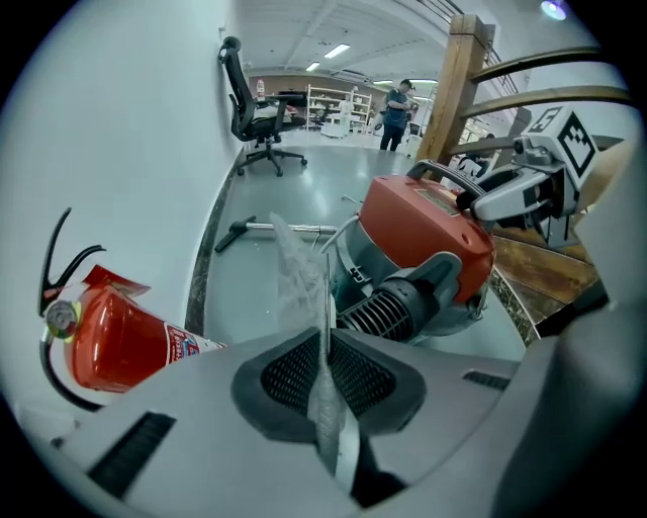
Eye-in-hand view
Input: Range to pixel <224, 311>?
Output: 0.457 m
Input: Range to the red vacuum cleaner at <419, 228>?
Output: 0.134 m
Input: Range to pixel <344, 173>?
Output: 1.340 m
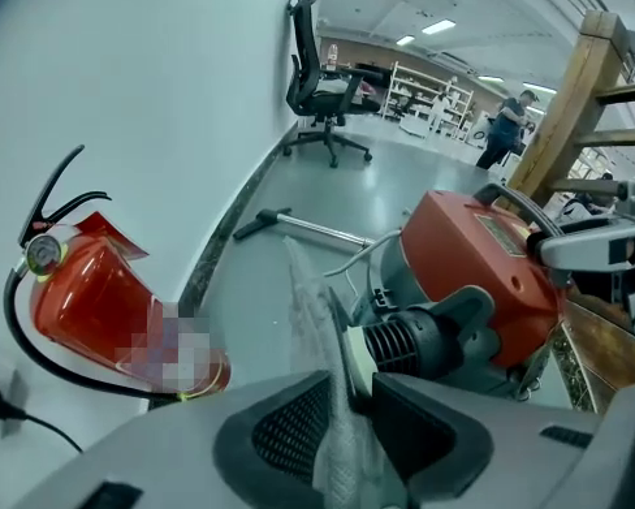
Input: Range to pixel <380, 289>?
Output: 0.216 m
Input: Range to pixel <393, 305>?
Output: 0.201 m
Input: Range to the connector at <420, 335>?
Output: 0.116 m
